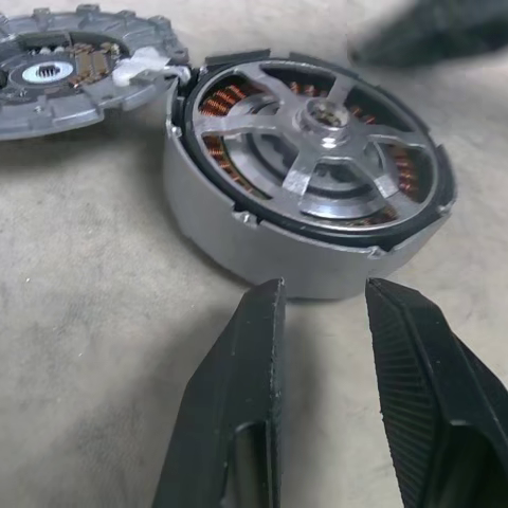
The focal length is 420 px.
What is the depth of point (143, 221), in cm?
12.0
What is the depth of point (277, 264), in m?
0.105
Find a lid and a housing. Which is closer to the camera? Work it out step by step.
Lid: at (52, 73), depth ≈ 12.7 cm
Housing: at (257, 238), depth ≈ 10.0 cm
Comparison: 10.0 < 12.7
Closer: housing
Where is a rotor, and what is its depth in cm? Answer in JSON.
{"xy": [323, 143], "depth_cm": 11.7}
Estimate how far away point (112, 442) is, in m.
0.083
